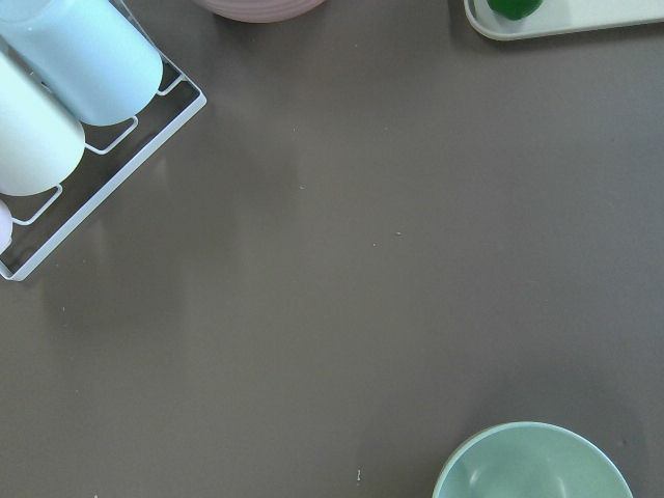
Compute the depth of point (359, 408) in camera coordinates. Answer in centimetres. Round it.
I'd estimate 38 cm.
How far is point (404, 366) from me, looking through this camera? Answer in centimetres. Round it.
Maybe 38 cm.
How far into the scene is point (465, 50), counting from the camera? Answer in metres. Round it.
That's 0.42 m.
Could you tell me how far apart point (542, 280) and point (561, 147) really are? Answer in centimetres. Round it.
About 11 cm, straight-line.
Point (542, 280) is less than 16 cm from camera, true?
No
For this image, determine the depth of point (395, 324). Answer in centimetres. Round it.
Its depth is about 39 cm.
